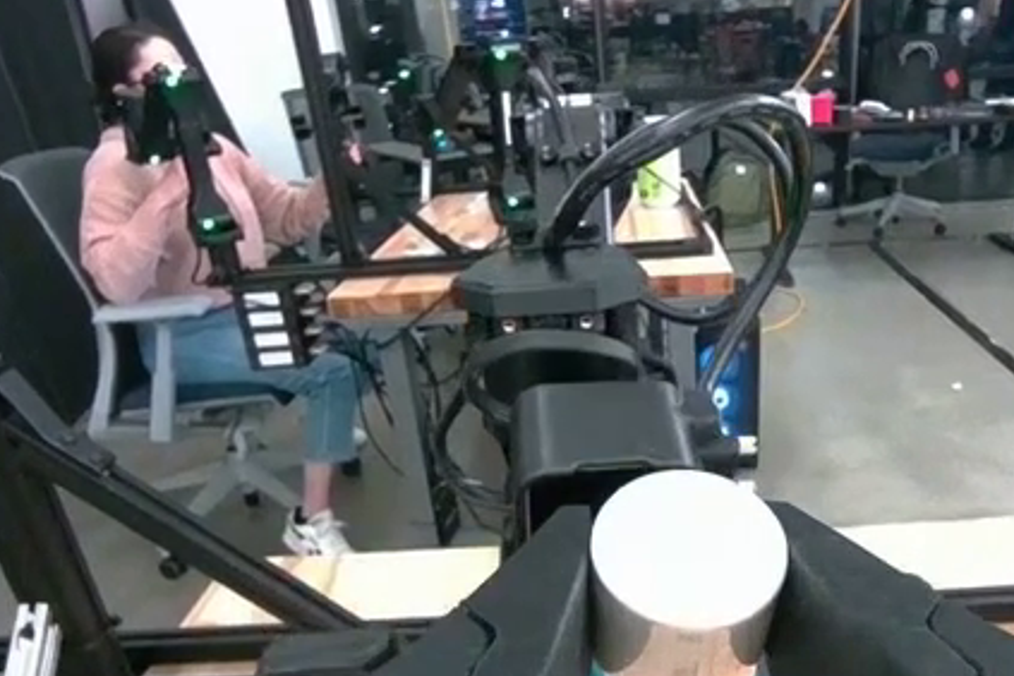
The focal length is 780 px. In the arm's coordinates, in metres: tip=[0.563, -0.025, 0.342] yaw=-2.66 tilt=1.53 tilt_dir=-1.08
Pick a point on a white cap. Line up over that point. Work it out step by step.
White cap: at (686, 571)
Going straight down, the gripper lands at: (689, 542)
Error right in the picture ≈ -0.002 m
Error up in the picture ≈ -0.016 m
Picture right, in the arm's axes = (cos(yaw), sin(yaw)) = (cos(-2.66), sin(-2.66)) = (-0.886, -0.463)
Picture up, in the arm's axes = (-sin(yaw), cos(yaw)) = (0.463, -0.886)
Move = error right · picture right + error up · picture up = -0.002 · (-0.886, -0.463) + (-0.016) · (0.463, -0.886) = (-0.006, 0.015) m
Goal = tip + move = (0.563, -0.025) + (-0.006, 0.015) = (0.557, -0.010) m
Distance to move = √((-0.006)² + 0.015²) = 0.016 m
Lined up already (within 0.02 m)? 0.016 < 0.02, so yes
